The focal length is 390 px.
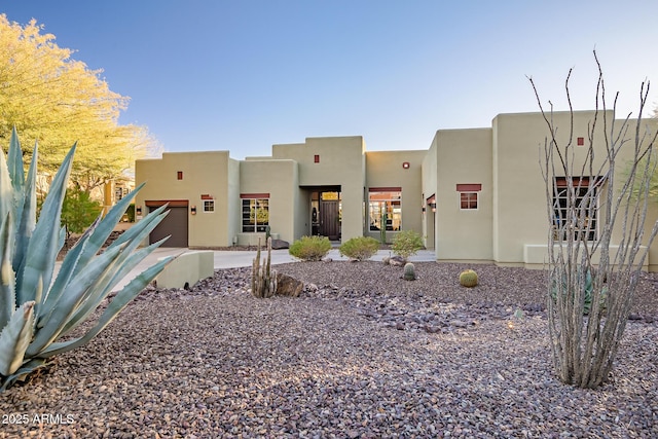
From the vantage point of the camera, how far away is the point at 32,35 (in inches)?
561

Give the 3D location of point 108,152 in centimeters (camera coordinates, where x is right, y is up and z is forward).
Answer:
(-957, 290, 1673)

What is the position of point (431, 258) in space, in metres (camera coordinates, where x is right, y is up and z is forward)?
(3.34, -1.28, 12.59)

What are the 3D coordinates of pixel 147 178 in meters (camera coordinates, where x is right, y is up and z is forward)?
(-8.00, 1.81, 17.00)

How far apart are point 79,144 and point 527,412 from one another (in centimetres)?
1631

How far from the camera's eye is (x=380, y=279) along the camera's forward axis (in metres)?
8.81

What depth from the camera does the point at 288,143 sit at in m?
18.8

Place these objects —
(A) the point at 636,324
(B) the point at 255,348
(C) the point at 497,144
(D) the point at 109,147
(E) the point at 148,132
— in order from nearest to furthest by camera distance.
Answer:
(B) the point at 255,348 → (A) the point at 636,324 → (C) the point at 497,144 → (D) the point at 109,147 → (E) the point at 148,132

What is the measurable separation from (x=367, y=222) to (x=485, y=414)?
17.4m

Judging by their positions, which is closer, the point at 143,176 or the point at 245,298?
the point at 245,298

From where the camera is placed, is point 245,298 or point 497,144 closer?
point 245,298

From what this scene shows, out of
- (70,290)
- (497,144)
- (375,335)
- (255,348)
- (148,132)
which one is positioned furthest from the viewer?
(148,132)

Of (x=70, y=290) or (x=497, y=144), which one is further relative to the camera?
(x=497, y=144)

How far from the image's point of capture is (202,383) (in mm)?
2336

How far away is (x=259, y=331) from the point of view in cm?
356

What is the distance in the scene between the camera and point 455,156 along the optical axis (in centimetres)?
1143

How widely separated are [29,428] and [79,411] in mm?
204

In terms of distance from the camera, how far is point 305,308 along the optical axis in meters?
5.10

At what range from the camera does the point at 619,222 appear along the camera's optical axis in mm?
10234

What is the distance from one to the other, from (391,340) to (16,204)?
328cm

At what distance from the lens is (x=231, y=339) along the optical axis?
10.6 feet

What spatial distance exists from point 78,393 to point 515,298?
7670 mm

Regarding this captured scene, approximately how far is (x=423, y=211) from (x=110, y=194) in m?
17.8
